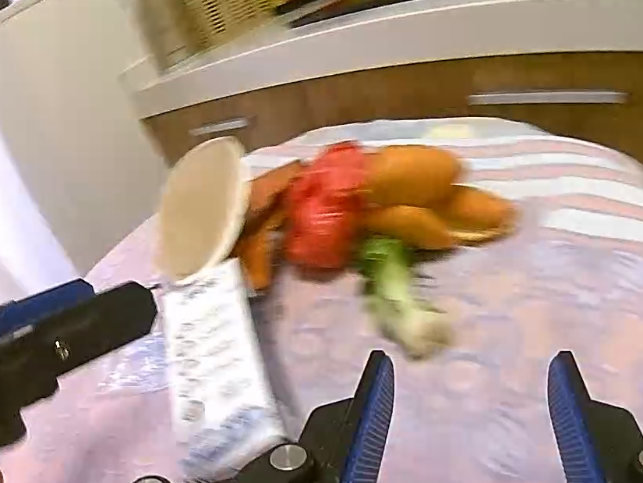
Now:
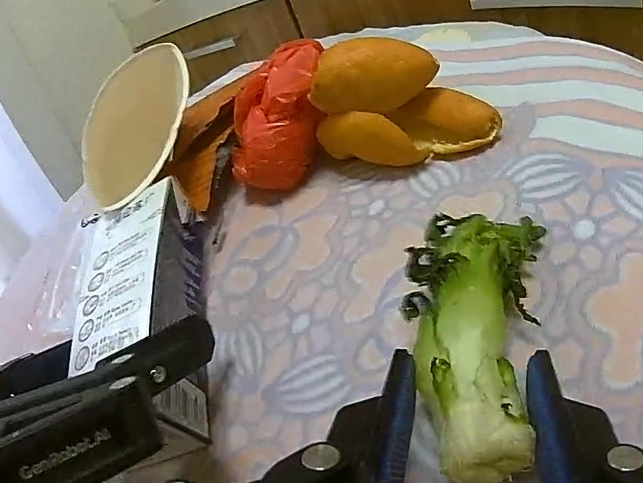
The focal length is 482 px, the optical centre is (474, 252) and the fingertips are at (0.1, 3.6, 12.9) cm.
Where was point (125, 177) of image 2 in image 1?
[192, 256]
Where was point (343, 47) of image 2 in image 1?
[389, 152]
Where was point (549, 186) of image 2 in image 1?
[557, 266]
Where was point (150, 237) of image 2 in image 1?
[232, 310]
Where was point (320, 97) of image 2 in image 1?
[372, 193]
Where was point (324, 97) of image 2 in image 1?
[375, 193]
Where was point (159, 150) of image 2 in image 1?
[221, 232]
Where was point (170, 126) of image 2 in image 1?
[230, 212]
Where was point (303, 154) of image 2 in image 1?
[355, 239]
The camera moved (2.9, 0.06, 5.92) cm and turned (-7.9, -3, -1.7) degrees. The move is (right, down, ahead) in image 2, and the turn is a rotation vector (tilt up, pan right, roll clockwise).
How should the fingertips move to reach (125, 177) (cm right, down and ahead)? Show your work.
Same point in image 1: (192, 256)
Lens distortion: too large to triangulate
Estimated depth: about 20.3 cm
Right of the camera: about -18.4 cm
Down from the camera: about -4.0 cm
Offset = (right, down, depth) - fingertips = (-18.4, -4.0, 20.3) - (0.1, 3.6, 12.9) = (-18.5, -7.6, 7.4) cm
Would the fingertips close on that exact spot? no
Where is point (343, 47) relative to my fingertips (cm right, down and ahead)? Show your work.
Same point in image 1: (389, 152)
Lens distortion: too large to triangulate
Estimated depth: about 20.3 cm
Right of the camera: about -6.1 cm
Down from the camera: about -9.5 cm
Offset = (right, down, depth) - fingertips = (-6.1, -9.5, 20.3) - (0.1, 3.6, 12.9) = (-6.2, -13.1, 7.4) cm
Would the fingertips close on that exact spot? no
